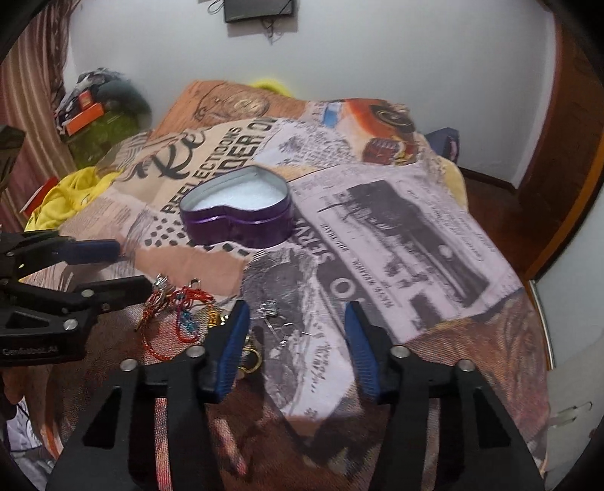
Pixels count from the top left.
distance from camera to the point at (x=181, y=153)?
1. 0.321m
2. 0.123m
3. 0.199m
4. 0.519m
1
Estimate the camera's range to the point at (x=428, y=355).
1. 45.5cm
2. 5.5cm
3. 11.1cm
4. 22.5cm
3
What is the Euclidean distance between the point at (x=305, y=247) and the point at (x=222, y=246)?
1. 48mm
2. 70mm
2
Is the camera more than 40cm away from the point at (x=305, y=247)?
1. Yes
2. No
2
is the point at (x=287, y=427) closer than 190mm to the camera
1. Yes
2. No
1
